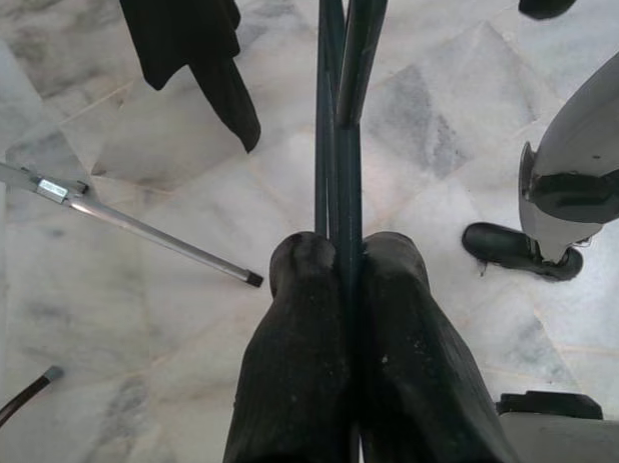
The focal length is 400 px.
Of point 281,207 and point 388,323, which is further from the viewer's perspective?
point 281,207

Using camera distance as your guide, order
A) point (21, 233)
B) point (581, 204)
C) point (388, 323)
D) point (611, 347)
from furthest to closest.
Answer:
point (21, 233), point (611, 347), point (581, 204), point (388, 323)

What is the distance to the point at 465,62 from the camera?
80.0 centimetres

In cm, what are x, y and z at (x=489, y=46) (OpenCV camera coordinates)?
(36.3, -37.3, 80.2)

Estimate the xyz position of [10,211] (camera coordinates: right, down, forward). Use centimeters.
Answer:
(-67.6, -4.5, 89.9)

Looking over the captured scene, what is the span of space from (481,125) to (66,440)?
0.991 meters

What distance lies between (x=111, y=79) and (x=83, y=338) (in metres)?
0.593

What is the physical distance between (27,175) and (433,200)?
2.058 ft

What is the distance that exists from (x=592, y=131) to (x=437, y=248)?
0.433 meters

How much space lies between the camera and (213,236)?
80.0cm

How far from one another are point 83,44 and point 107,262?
56.4 centimetres

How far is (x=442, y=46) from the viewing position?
818mm

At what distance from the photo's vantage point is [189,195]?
0.835 metres

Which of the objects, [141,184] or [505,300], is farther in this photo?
[141,184]

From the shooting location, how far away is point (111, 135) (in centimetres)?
90.5

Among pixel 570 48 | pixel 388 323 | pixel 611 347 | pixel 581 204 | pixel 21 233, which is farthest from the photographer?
pixel 21 233

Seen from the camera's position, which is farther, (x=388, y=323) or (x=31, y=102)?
(x=31, y=102)

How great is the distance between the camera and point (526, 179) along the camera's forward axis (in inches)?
15.46

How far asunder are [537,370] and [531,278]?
150 mm

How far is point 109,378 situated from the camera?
0.762m

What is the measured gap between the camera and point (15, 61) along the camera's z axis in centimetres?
100.3

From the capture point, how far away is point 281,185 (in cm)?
80.1

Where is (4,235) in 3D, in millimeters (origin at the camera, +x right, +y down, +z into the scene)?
(-681, 9, 886)
